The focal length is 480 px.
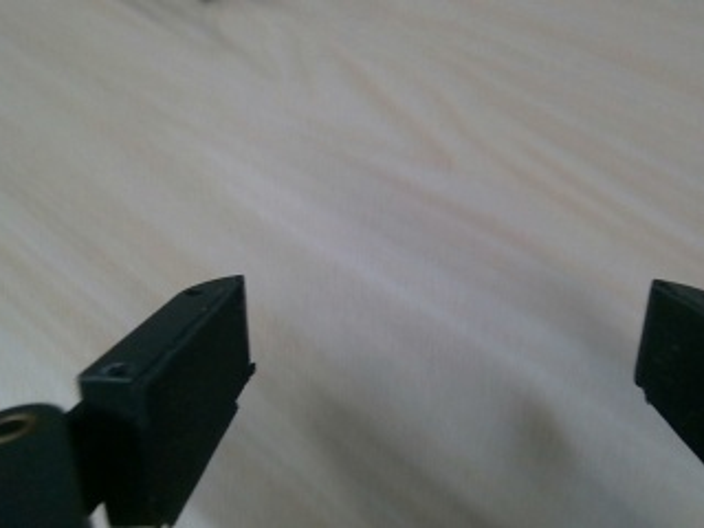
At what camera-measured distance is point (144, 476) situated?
0.063 metres

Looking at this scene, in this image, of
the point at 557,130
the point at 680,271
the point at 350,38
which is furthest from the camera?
the point at 350,38

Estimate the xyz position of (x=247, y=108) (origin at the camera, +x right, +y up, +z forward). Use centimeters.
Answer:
(-3.6, 5.4, 17.0)

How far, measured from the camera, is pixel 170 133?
165mm

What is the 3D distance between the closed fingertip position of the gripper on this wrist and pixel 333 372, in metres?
0.035

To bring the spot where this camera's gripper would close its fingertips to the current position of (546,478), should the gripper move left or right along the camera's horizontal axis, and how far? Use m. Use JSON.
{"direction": "right", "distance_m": 0.028}

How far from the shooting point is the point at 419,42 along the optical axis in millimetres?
184

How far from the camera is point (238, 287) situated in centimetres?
8.9

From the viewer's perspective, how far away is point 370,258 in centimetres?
14.1

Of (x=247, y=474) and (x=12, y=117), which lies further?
(x=12, y=117)

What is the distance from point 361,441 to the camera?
0.384 ft

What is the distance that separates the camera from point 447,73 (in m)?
0.176

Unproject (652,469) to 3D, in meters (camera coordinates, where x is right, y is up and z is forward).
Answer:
(0.074, -0.051, 0.110)

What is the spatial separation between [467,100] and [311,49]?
2.47 inches

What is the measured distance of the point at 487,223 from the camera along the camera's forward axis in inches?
5.70

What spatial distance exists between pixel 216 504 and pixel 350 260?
0.070m

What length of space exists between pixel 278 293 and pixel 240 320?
0.153ft

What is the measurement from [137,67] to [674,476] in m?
0.212

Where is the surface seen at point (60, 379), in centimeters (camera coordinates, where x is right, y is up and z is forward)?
(-7.3, -2.9, 12.7)

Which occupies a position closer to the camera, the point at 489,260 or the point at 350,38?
the point at 489,260

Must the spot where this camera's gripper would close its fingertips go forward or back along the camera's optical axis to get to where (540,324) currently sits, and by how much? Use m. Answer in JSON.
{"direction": "forward", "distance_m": 0.018}

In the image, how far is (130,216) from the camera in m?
0.150

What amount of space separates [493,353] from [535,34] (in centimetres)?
13.6

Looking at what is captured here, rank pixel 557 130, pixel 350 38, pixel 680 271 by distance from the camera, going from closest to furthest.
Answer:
1. pixel 680 271
2. pixel 557 130
3. pixel 350 38

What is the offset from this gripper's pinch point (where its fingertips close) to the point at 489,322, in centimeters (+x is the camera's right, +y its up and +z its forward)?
(1.9, -1.0, 1.9)

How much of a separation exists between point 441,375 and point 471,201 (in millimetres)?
57
